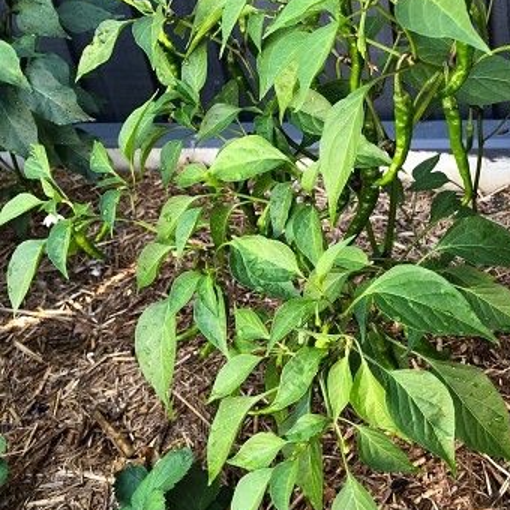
Can you estimate how wide the green chili pepper at (399, 132) actually is? (in mm) A rough figure will do.

Around 13 millimeters, I'd say.

i need the depth for the green chili pepper at (399, 132)
(in mm) A rough figure will do.

The depth is 1137 millimeters.

Give me a length estimate for the green chili pepper at (399, 132). (in mm) A rough figure will do.

around 91 millimeters

